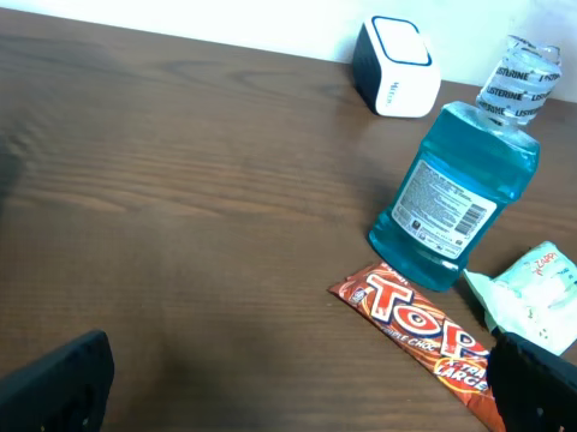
gripper tip distance to the red candy bar at (374, 292) = 18.6 cm
fingertip-to-bottle at (476, 162) lateral offset = 11.0 cm to the right
lateral gap from the gripper to the mint-green plastic wipes packet at (545, 304) = 18.4 cm to the right
the bottle at (476, 162) approach depth from the gripper tips = 15.8 cm
end effector to the mint-green plastic wipes packet at (545, 304) axial = 16.0 cm
